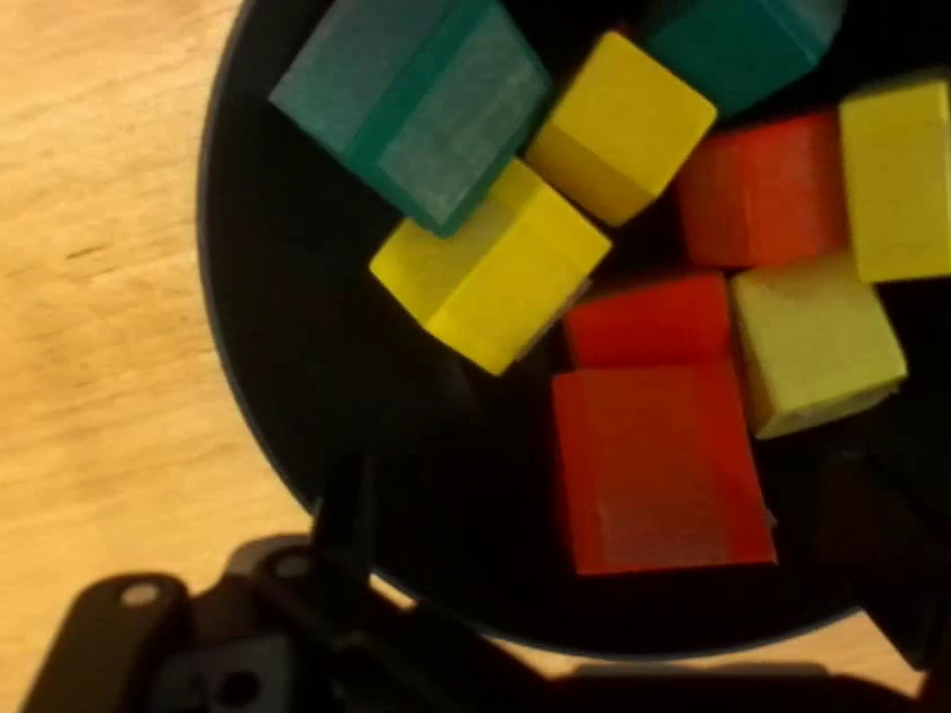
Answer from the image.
> Suppose the green block at [414, 86] stays put and the bright yellow block at [626, 126] gets nudged toward it. Seen from the camera, does the bright yellow block at [626, 126] slide right or left?
left
> Suppose the image were accidentally flipped horizontally. Would the yellow-green block at [818, 338] then show up to the right or left of the bright yellow block at [626, 126]?
left
> If a vertical crop line were drawn between the green block at [414, 86] and the red block at [762, 179], which side, right or left, should you keep to retain the green block at [414, 86]?
left
> If paint floods the photo upward from the bottom, does the green block at [414, 86] stay clear of it longer than the yellow-green block at [818, 338]?
yes
